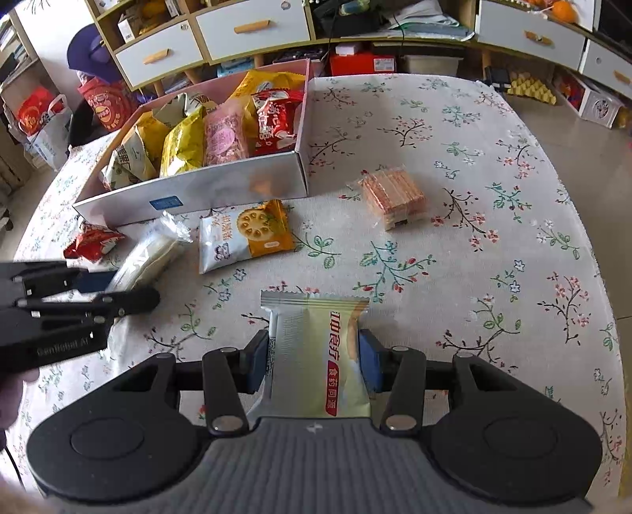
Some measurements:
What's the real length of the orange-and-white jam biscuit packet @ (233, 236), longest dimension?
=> roughly 2.7 inches
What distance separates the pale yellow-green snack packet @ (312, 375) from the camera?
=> roughly 4.8 inches
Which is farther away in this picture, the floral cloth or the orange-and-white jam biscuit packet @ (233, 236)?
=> the orange-and-white jam biscuit packet
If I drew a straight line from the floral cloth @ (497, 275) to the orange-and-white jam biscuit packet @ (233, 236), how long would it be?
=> roughly 7.4 inches
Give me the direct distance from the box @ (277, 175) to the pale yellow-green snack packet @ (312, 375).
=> roughly 5.8 inches
